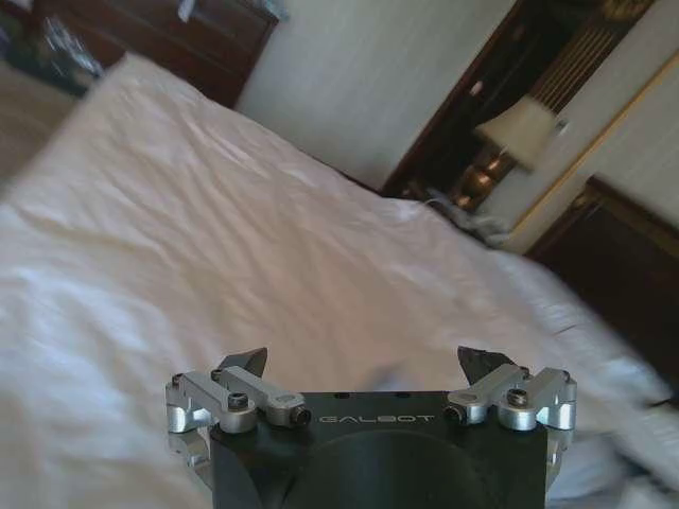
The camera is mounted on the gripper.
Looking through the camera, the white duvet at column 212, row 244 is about 0.73 m away.
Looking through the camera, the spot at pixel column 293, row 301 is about 0.73 m away.
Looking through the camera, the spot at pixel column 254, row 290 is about 0.69 m away.
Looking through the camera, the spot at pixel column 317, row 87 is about 3.33 m away.
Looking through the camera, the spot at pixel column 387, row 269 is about 1.13 m away.
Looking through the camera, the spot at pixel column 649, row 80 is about 2.16 m away.
